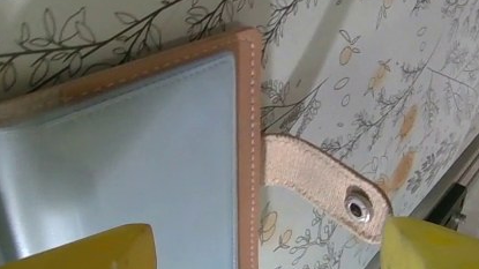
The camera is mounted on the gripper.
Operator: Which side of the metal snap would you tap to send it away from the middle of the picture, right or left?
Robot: Left.
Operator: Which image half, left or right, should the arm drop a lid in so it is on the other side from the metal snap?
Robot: Left.
